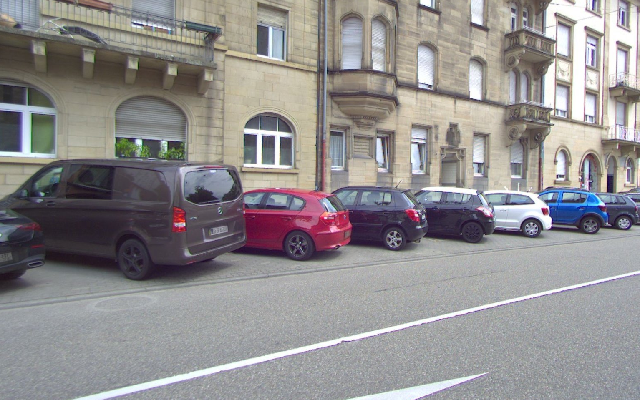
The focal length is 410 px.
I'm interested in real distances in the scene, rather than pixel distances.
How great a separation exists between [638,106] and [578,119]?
9.49 m

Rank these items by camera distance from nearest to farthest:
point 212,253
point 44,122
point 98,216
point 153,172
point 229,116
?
point 153,172 → point 98,216 → point 212,253 → point 44,122 → point 229,116

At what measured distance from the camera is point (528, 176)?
22.8 metres

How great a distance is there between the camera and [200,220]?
23.0ft

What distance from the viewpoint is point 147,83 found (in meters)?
12.2

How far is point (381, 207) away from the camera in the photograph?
10138 millimetres

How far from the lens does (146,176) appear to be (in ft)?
21.5

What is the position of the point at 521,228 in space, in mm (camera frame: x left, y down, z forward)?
(-6735, 908, 13385)

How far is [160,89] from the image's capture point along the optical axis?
12.4 meters

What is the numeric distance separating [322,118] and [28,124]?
8984 mm

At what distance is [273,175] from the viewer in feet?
48.6

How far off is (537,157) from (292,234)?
64.9 feet

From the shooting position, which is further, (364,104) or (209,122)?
(364,104)

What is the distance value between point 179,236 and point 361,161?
436 inches

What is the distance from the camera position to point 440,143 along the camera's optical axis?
19162 millimetres

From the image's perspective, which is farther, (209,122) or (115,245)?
(209,122)

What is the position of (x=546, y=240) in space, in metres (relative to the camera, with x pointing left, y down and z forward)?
(-6.91, 1.20, 12.20)

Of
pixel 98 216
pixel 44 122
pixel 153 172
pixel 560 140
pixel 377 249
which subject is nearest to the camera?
pixel 153 172

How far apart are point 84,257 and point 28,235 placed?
192 centimetres

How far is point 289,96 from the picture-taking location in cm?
1495

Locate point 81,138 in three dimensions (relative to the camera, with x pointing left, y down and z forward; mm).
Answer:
(6429, -1604, 11419)

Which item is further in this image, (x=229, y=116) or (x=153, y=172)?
(x=229, y=116)

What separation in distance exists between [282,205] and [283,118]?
7204mm
